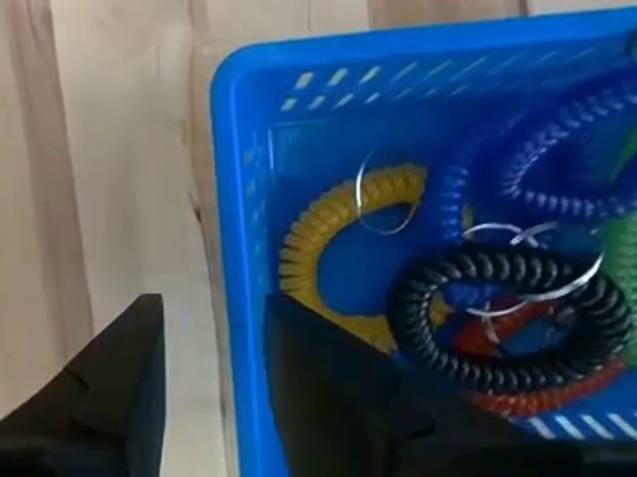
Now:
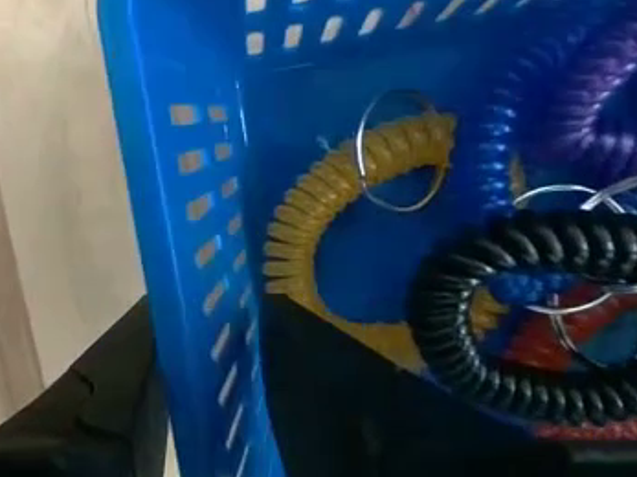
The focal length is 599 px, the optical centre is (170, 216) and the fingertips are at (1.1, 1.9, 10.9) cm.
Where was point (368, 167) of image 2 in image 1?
[363, 201]
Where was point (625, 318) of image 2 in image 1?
[535, 321]
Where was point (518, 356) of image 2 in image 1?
[461, 345]
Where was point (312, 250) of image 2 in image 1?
[317, 258]
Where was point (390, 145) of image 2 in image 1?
[379, 186]
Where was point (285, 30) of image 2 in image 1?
[314, 98]
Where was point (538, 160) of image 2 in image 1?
[482, 205]
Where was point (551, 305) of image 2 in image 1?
[484, 309]
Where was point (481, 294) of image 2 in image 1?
[437, 298]
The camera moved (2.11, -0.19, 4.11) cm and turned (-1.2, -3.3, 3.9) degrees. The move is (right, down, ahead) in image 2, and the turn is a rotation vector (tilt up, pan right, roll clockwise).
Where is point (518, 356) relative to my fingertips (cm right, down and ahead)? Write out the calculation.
Same point in image 1: (461, 345)
Lens distortion: small
With the camera's turn undone = (461, 345) rotated by (1.2, 3.3, -3.9) degrees = (512, 314)
Parallax in y = 314 - 356 = -42 px
Pixels from centre = 314 - 216 = 98 px
Depth = (focal length * move down - pixels from centre * move ahead) / parallax = (599 * (-0.19) - 98 * 4.11) / (-42) = (-113.81 - 402.78) / (-42) = -516.59 / (-42) = 12.3 cm
Right of the camera = (x - centre x) * depth / focal length = (518 - 170) * 12.3 / 599 = 7.1 cm
Down from the camera = (y - centre y) * depth / focal length = (356 - 216) * 12.3 / 599 = 2.9 cm
From the fingertips = (right, down, depth) - fingertips = (7.1, 2.9, 12.3) - (1.1, 1.9, 10.9) = (6.0, 1.0, 1.4) cm
Between the fingers? no
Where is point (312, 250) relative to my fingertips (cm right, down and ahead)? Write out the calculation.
Same point in image 1: (317, 258)
Lens distortion: small
With the camera's turn undone = (317, 258) rotated by (1.2, 3.3, -3.9) degrees = (356, 235)
Parallax in x = 356 - 312 = 44 px
Pixels from centre = 356 - 170 = 186 px
Depth = (focal length * move right - pixels from centre * move ahead) / parallax = (599 * 2.11 - 186 * 4.11) / 44 = (1263.89 - 764.46) / 44 = 499.43 / 44 = 11.4 cm
Right of the camera = (x - centre x) * depth / focal length = (312 - 170) * 11.4 / 599 = 2.7 cm
Down from the camera = (y - centre y) * depth / focal length = (250 - 216) * 11.4 / 599 = 0.6 cm
From the fingertips = (right, down, depth) - fingertips = (2.7, 0.6, 11.4) - (1.1, 1.9, 10.9) = (1.6, -1.3, 0.5) cm
Between the fingers? maybe
